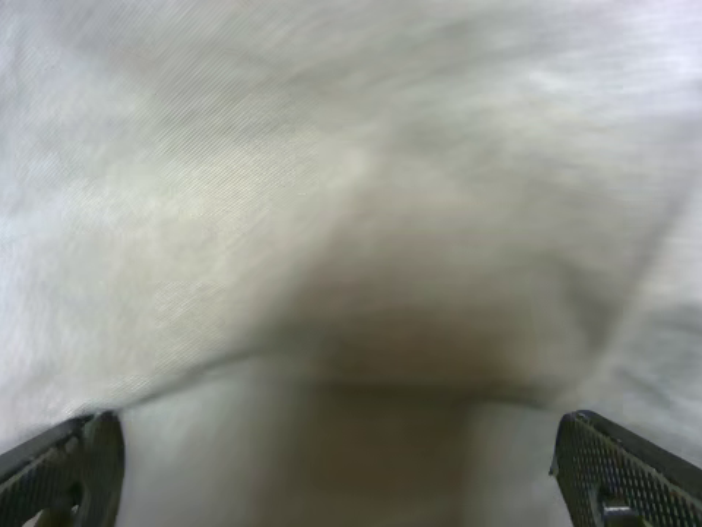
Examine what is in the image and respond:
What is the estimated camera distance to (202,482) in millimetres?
104

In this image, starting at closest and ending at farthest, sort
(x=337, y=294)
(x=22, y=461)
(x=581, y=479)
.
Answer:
(x=22, y=461)
(x=581, y=479)
(x=337, y=294)

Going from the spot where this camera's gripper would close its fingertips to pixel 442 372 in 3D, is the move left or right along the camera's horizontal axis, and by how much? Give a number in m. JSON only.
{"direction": "right", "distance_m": 0.023}

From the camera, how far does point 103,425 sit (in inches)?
3.53

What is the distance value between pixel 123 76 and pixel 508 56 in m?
0.102

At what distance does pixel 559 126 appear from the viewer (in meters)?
0.116

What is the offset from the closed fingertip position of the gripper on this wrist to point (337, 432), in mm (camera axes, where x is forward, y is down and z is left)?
(10, 3, 0)

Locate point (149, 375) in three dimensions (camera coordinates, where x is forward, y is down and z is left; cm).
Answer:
(11.0, 2.6, 4.7)

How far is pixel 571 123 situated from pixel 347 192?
0.057 metres

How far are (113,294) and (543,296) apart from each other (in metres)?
0.102

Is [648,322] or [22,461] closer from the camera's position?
[22,461]

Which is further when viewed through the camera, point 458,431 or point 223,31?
point 223,31

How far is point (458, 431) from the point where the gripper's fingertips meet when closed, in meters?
0.027

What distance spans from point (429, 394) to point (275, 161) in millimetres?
67

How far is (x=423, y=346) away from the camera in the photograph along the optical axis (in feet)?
0.353

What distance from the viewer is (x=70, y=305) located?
11.5 cm

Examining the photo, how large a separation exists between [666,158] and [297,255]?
0.090m

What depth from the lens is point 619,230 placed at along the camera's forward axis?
0.110 metres

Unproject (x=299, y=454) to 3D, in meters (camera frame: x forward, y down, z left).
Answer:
(0.104, 0.042, 0.012)

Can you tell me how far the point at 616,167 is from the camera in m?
0.113

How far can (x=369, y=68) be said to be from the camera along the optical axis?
0.403 ft

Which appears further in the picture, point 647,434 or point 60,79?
point 60,79

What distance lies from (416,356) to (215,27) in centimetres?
10.3

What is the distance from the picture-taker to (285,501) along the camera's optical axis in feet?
0.336

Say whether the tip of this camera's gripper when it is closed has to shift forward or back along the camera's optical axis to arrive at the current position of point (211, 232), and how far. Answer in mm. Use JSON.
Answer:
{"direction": "forward", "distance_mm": 21}

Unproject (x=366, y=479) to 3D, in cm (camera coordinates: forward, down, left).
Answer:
(10.2, 4.7, -0.3)

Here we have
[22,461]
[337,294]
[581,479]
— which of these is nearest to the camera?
[22,461]
